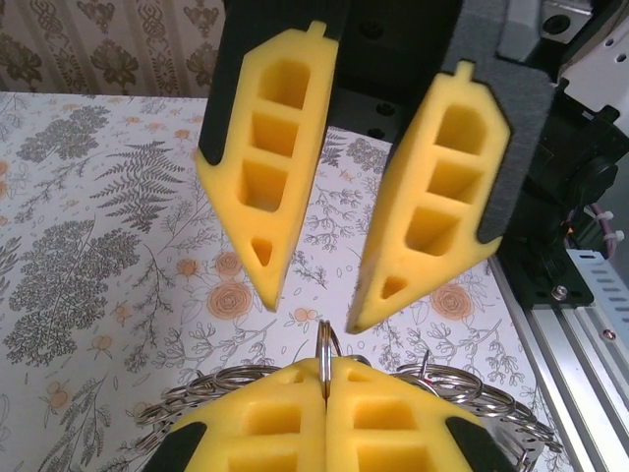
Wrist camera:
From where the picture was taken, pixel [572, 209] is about 34 centimetres away.
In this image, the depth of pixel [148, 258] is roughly 37 centimetres.
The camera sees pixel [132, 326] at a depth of 32 centimetres.
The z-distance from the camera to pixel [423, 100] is 9 centimetres.
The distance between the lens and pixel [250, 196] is 10 centimetres.
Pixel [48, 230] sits 38 centimetres from the camera.
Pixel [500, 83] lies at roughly 8 centimetres from the camera.
